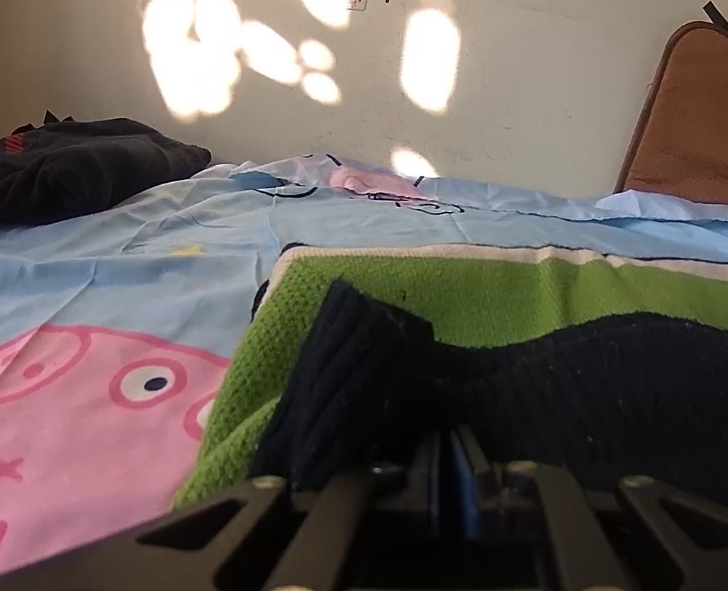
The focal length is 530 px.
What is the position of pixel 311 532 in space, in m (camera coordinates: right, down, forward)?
(-0.009, 0.035, 0.074)

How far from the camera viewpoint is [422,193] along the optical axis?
0.564m

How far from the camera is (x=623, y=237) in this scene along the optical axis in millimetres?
471

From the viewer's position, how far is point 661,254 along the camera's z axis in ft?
1.417

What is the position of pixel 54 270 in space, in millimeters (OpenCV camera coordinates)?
(-188, -17, 282)

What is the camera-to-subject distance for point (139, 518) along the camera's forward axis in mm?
142

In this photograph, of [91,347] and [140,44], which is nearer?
[91,347]

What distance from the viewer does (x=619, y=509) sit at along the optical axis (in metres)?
0.079

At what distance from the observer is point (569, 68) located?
53.5 cm

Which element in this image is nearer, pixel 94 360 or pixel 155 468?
pixel 155 468

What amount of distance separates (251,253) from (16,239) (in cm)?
19.9

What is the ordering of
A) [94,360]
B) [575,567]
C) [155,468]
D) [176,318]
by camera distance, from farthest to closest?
1. [176,318]
2. [94,360]
3. [155,468]
4. [575,567]

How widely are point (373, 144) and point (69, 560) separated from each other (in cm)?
56.6

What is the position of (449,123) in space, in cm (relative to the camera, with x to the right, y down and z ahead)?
(9.2, -19.5, 57.2)

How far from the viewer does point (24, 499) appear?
0.141 metres

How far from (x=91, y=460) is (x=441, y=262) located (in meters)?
0.162

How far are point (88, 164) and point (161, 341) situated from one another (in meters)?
0.225

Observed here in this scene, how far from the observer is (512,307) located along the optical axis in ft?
0.711

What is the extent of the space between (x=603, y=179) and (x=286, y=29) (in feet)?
1.354

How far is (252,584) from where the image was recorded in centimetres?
6.9

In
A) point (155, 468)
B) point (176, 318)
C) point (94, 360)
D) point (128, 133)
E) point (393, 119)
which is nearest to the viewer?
point (155, 468)

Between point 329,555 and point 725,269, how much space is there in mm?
295

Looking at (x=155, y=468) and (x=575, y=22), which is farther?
(x=575, y=22)
